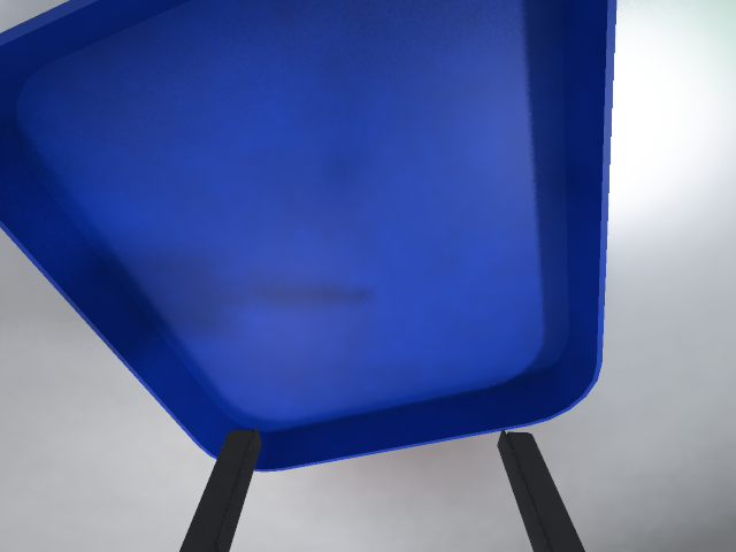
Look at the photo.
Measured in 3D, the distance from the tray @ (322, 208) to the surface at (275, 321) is 9 centimetres.
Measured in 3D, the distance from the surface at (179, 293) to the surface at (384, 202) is 15 centimetres.
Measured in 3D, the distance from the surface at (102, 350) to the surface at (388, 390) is 22 centimetres.
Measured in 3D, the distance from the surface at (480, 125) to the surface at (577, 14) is 5 centimetres.
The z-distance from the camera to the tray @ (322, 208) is 19 centimetres.
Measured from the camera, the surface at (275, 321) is 23 centimetres away.
